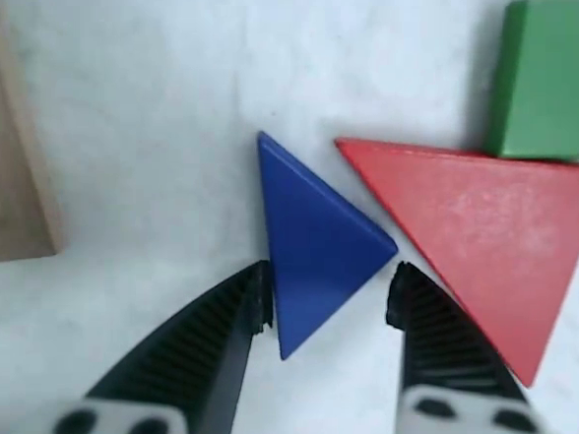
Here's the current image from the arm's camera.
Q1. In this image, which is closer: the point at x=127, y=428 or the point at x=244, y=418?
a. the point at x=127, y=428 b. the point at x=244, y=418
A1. a

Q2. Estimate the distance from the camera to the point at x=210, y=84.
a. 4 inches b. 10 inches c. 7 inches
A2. a

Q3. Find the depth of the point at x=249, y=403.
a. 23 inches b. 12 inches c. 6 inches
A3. c

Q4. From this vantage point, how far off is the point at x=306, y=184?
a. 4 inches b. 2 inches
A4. a

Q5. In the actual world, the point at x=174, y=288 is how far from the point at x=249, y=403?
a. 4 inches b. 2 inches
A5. b

